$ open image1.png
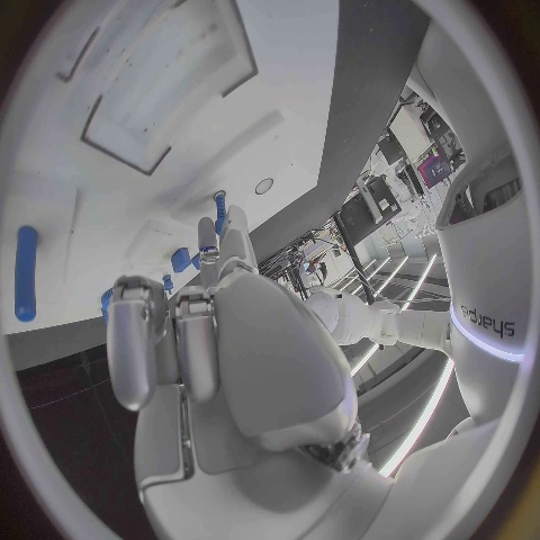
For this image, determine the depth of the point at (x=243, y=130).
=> 0.087 meters
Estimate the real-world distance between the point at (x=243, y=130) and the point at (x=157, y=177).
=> 0.064 meters
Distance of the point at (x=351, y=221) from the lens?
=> 1.184 meters
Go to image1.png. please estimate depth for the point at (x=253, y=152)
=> 0.110 meters
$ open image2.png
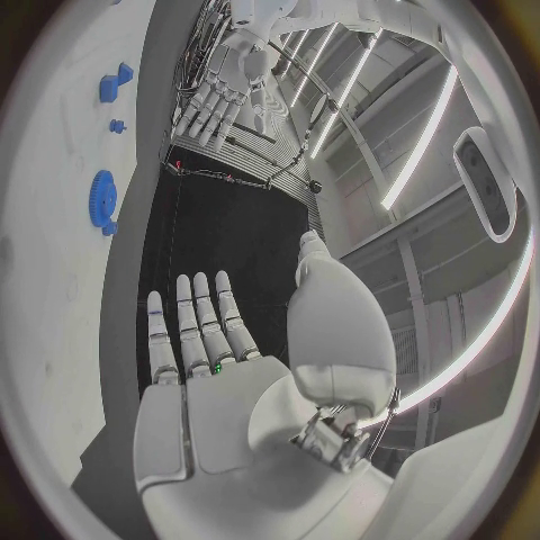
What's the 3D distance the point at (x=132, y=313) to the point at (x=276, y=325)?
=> 0.918 meters
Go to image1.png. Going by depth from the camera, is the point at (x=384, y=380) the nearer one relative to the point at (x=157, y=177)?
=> No
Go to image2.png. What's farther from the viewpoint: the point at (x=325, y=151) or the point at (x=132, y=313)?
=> The point at (x=325, y=151)
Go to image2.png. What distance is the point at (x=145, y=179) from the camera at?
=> 0.356 meters
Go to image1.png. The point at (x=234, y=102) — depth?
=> 0.067 meters
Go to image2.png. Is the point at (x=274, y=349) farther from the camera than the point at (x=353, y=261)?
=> No
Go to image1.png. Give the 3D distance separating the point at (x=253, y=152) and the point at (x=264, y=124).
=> 0.022 meters
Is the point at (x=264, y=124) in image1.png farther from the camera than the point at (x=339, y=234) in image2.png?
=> No
